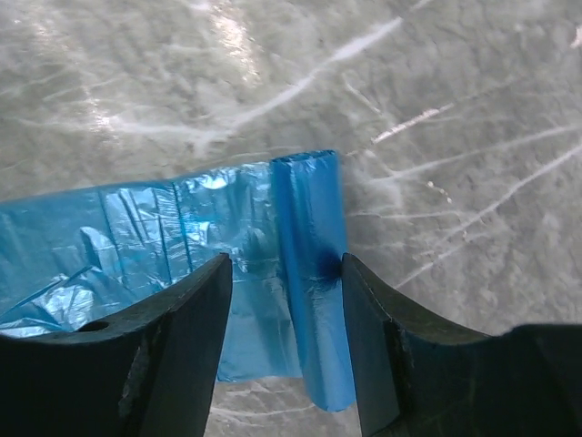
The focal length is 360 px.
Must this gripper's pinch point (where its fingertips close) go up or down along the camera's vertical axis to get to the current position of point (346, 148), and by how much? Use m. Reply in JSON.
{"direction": "up", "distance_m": 0.049}

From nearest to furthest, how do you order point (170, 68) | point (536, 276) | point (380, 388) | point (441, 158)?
point (380, 388)
point (170, 68)
point (441, 158)
point (536, 276)

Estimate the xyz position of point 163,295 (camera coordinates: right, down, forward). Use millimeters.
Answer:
(-37, 22, 98)

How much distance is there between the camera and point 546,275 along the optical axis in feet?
0.619

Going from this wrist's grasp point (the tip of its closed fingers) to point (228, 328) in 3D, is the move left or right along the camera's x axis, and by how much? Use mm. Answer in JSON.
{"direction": "left", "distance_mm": 29}

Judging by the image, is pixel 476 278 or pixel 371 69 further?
pixel 476 278

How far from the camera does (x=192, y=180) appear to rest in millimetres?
158

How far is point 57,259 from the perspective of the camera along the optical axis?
164mm

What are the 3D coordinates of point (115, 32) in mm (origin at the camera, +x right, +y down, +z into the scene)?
(-72, -73, 140)

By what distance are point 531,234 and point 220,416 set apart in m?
0.192

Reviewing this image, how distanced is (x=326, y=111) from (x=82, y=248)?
12.7cm

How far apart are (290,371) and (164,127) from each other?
0.136 meters

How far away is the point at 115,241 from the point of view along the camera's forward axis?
16.3cm

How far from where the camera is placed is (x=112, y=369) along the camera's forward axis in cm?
5.6

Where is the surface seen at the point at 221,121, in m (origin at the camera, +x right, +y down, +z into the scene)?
(-0.033, -0.041, 0.153)

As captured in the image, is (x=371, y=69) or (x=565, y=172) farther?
(x=565, y=172)

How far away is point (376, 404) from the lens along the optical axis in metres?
0.082

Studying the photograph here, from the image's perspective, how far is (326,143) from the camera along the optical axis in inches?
6.29

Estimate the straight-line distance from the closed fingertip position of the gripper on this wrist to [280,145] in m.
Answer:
0.051

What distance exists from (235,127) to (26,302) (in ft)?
0.426

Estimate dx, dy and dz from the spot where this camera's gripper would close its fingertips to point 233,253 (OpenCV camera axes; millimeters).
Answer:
(-25, -1, 19)

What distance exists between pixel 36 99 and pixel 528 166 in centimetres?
22.1

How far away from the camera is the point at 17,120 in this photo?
0.480 ft

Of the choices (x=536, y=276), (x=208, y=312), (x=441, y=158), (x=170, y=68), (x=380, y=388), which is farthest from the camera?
(x=536, y=276)

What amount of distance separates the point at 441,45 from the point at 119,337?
0.525 feet

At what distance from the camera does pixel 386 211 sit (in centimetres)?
17.1

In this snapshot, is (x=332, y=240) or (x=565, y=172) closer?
(x=332, y=240)
